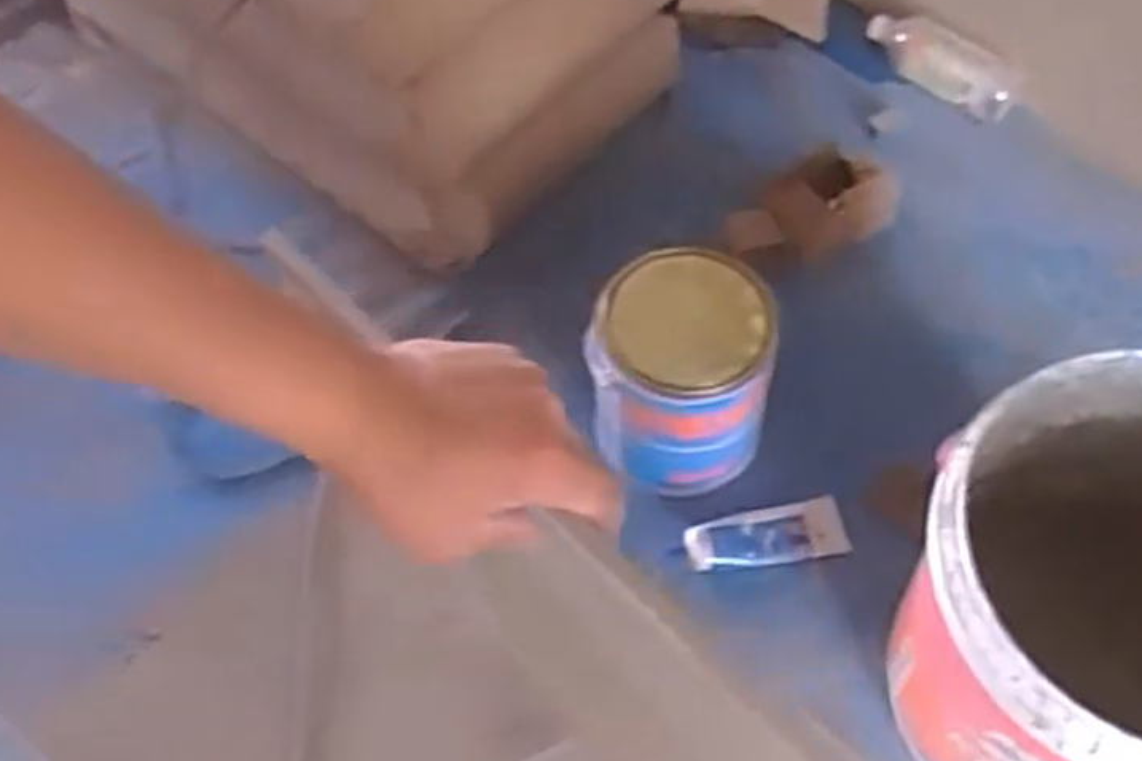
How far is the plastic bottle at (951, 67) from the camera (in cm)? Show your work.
Opposite edges: (868, 23), (1015, 103)
Real size: about 20.7 cm
Apparent size = sqrt((1015 - 868)^2 + (103 - 23)^2) = 167 px
Focal length: about 1230 px
Depth = focal length * real size / apparent size = 1230 * 20.7 / 167 = 152.5 cm
